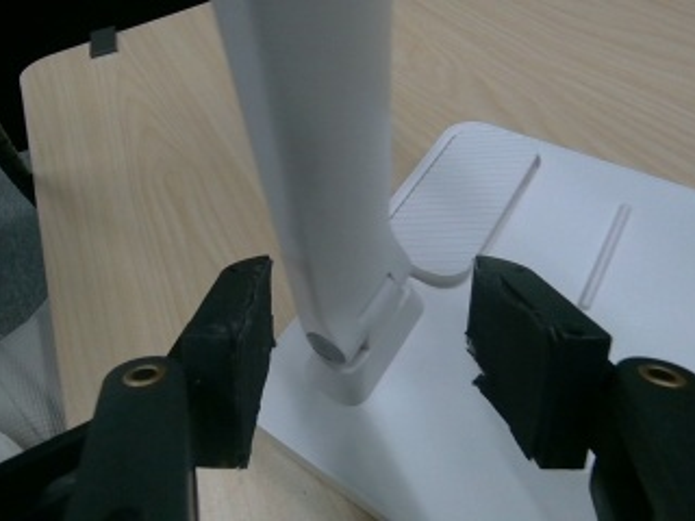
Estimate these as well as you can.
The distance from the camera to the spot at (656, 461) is 5 centimeters.
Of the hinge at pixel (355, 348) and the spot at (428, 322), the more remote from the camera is the spot at (428, 322).
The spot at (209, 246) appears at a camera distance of 22 centimeters.
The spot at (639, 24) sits 30 centimeters from the camera.
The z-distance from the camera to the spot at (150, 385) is 6 centimeters.
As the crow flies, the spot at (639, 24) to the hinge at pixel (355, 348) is 30 centimeters.
